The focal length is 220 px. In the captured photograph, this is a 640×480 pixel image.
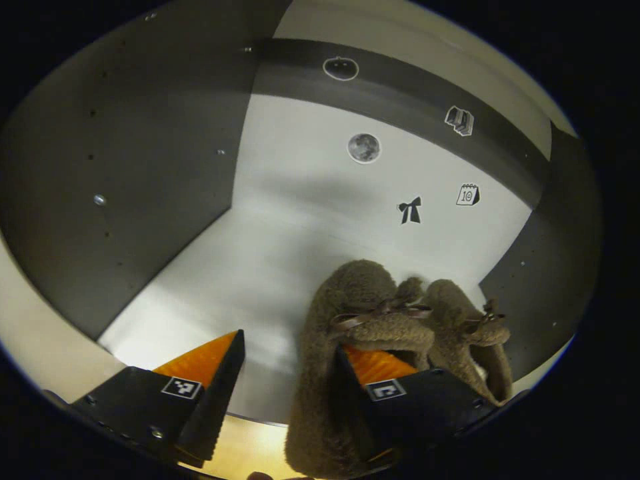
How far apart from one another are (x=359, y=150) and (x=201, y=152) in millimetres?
175

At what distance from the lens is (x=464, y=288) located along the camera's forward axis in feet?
1.200

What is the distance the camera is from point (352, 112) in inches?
7.77

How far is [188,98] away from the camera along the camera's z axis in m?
0.109

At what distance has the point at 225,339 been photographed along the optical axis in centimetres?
11.5

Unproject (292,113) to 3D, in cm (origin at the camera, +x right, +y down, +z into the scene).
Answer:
(-2.6, -16.2, 20.0)

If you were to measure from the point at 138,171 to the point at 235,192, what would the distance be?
17.5cm

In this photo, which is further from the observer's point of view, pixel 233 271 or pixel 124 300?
pixel 233 271

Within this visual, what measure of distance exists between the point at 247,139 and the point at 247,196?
92 millimetres

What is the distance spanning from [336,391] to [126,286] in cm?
18.4

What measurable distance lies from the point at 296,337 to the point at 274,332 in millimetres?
20

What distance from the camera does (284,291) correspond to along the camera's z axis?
0.696 feet

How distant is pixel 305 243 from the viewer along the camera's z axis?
297 mm

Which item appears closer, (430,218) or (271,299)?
(271,299)

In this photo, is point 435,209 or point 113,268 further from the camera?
point 435,209

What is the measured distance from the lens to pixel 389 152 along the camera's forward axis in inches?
8.99

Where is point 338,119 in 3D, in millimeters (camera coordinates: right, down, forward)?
(25, -154, 204)

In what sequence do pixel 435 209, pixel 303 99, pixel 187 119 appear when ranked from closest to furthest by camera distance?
pixel 187 119 → pixel 303 99 → pixel 435 209

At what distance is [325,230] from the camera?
0.314 meters

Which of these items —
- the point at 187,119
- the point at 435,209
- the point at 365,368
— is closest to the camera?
the point at 365,368

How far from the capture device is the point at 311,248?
294mm

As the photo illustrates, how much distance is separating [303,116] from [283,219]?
165mm

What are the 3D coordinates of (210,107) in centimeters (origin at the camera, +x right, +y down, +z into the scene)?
(-9.6, -14.3, 14.2)
